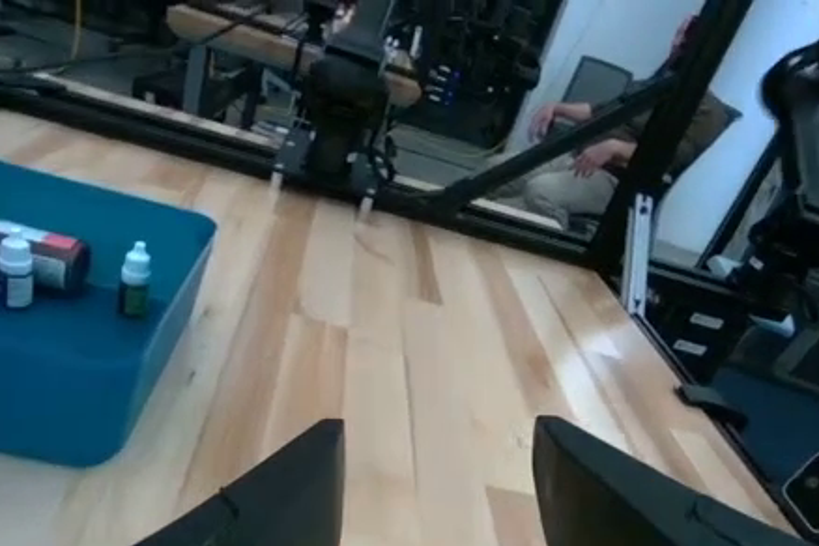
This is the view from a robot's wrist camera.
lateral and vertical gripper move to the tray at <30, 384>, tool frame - left by 16 centimeters, down by 5 centimeters
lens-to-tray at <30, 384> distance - 25 centimeters
